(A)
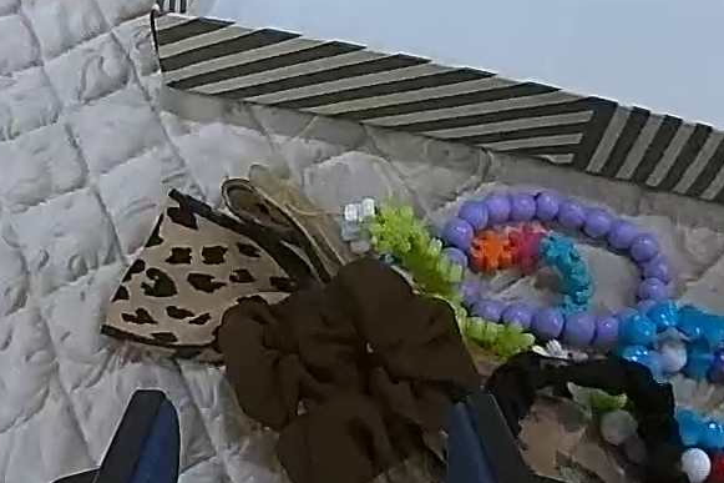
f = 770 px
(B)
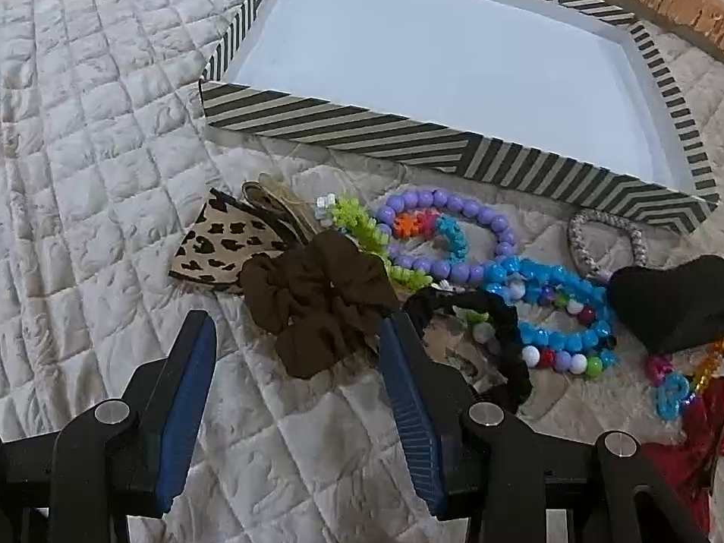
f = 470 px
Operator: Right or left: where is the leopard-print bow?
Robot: Left.
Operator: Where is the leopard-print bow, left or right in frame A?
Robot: Left.
